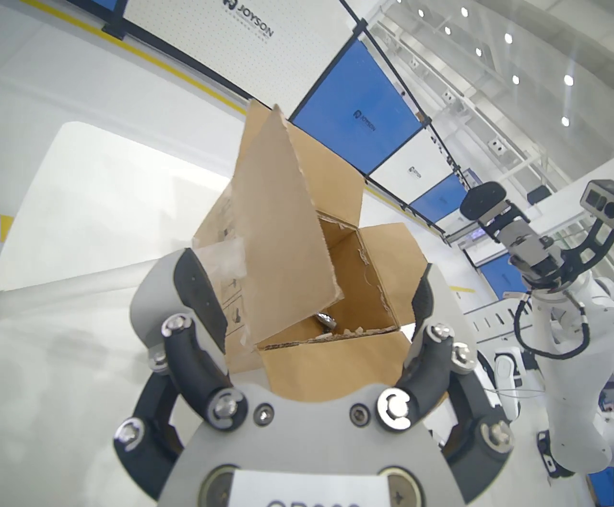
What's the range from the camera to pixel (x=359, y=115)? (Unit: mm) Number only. 2454
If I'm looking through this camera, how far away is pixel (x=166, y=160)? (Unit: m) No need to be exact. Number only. 0.45
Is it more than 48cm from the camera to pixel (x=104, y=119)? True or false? True
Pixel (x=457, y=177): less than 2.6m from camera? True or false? False
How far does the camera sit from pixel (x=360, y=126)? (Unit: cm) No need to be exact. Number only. 258
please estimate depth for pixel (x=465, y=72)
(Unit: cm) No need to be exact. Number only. 463
